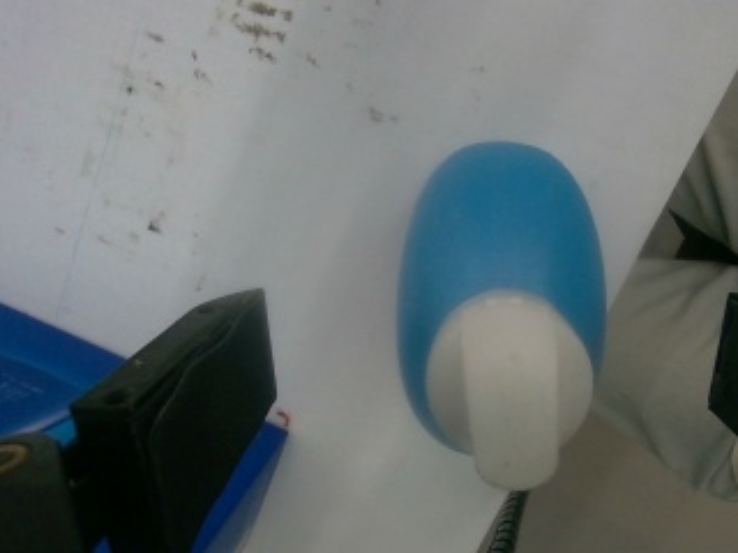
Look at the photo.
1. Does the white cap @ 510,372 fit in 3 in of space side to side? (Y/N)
Y
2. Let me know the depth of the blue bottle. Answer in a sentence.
The blue bottle has a depth from the camera of 4 in.
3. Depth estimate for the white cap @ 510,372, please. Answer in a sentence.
The z-distance from the camera to the white cap @ 510,372 is 4 in.
